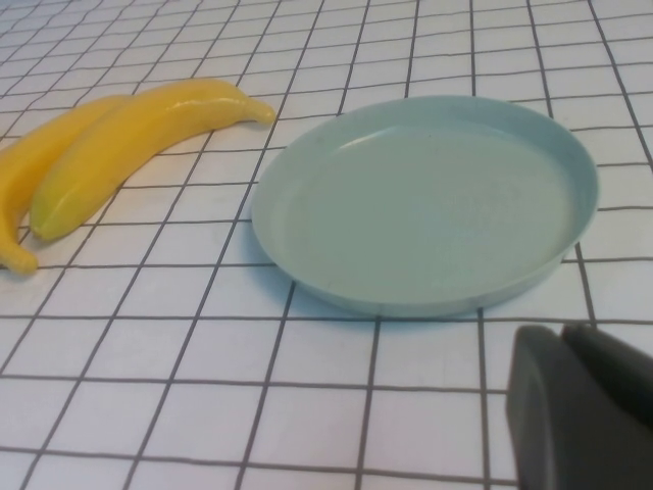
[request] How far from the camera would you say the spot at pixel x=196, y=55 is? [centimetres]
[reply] 61 centimetres
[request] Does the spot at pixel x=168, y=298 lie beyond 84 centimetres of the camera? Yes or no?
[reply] no
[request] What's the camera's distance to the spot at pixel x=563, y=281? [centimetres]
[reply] 30 centimetres
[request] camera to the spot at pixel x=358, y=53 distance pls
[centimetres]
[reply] 55 centimetres
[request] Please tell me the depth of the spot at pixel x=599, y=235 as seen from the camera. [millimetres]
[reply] 323 millimetres
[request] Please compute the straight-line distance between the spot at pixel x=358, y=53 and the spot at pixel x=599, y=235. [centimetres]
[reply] 30 centimetres
